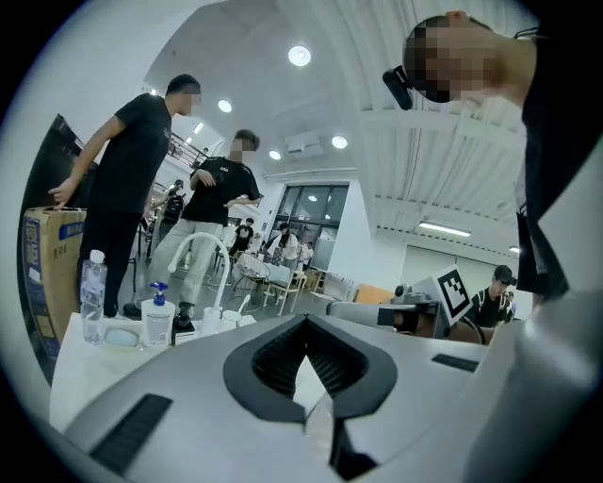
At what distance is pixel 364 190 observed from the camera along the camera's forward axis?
7.775ft

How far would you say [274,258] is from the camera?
2.16 m

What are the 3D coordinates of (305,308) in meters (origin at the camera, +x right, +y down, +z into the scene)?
(0.050, 1.244, 2.560)

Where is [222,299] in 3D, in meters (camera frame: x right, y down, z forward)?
(-1.104, 0.784, 1.731)

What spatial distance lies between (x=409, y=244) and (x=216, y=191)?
16.077 ft

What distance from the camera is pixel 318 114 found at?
3.47 metres

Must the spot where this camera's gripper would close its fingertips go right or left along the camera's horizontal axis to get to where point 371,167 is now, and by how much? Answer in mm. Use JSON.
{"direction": "right", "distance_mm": 1022}

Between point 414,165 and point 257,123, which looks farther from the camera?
point 257,123

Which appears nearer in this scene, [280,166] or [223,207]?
[223,207]

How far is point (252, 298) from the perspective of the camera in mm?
2169

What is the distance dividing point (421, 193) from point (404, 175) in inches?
22.94

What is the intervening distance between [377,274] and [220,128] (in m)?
8.07

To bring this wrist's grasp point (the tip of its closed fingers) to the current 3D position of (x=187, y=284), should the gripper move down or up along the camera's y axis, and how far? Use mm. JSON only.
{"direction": "down", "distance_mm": 276}

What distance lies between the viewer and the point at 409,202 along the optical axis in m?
2.45

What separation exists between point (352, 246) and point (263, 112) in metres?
5.59

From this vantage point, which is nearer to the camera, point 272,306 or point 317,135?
point 272,306

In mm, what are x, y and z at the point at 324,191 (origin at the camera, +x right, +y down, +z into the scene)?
(927, -2189, 5892)

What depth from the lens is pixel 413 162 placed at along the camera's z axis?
1.57 m

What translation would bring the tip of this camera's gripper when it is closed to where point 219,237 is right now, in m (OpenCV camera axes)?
(-0.715, -0.099, 0.986)

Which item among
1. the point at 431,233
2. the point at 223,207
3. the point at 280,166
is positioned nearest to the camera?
the point at 223,207

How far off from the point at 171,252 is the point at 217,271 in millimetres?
2402

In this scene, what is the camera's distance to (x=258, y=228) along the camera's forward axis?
6564 millimetres

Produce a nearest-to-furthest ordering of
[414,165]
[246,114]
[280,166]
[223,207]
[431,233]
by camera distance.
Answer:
[223,207], [414,165], [431,233], [246,114], [280,166]

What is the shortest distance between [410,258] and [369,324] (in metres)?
4.80

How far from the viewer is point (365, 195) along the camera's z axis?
2.54 meters

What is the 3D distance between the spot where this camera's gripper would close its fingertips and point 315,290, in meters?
4.60

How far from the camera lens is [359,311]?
14.6cm
